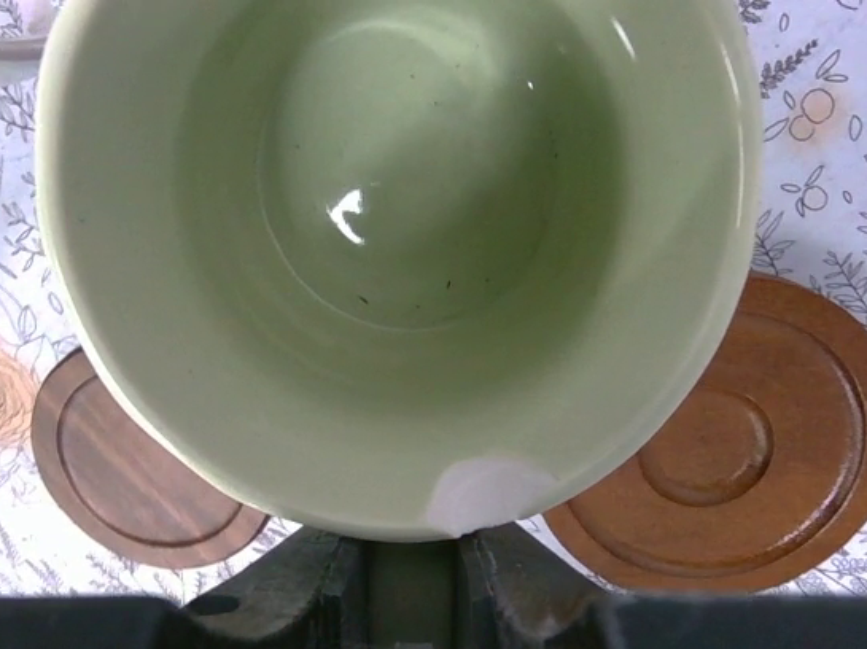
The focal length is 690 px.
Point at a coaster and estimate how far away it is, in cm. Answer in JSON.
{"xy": [129, 493], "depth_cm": 24.5}
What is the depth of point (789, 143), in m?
0.187
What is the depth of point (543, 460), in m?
0.095
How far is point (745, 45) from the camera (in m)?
0.077
